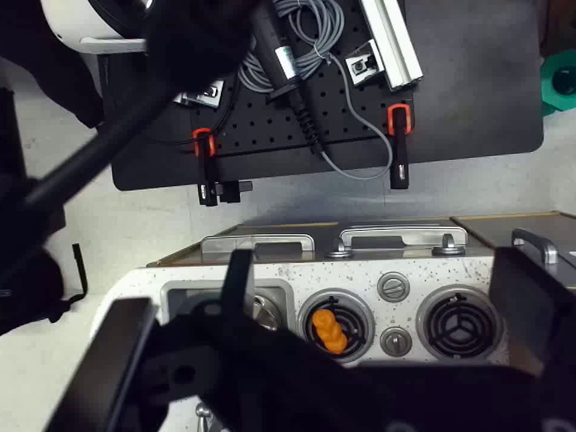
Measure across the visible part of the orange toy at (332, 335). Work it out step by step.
True size ≈ 7.8 cm
Opposite edges: (317, 310), (342, 351)
Apparent size = √((342 − 317)² + (351 − 310)²) = 48 px
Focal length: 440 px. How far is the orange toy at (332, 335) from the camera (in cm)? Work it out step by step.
Distance from the camera = focal length × true size / apparent size = 440 × 7.8 / 48 = 71.5 cm
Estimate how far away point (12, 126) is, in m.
1.460
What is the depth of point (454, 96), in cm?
60.5
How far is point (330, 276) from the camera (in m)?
0.760
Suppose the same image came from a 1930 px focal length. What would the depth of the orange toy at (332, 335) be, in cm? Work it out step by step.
Distance from the camera = focal length × true size / apparent size = 1930 × 7.8 / 48 = 313.6 cm
